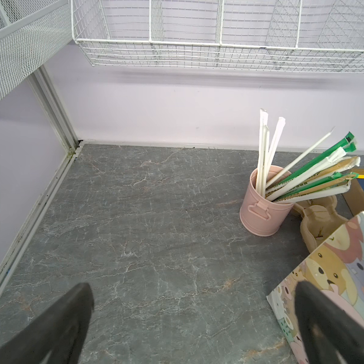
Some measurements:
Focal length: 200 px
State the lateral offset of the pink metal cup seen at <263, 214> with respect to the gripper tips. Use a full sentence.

The lateral shift required before the jaws line up with the pink metal cup seen at <263, 214> is 0.148 m to the right.

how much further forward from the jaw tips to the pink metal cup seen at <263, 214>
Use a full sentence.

The forward distance from the fingertips along the approach axis to the pink metal cup seen at <263, 214> is 0.264 m.

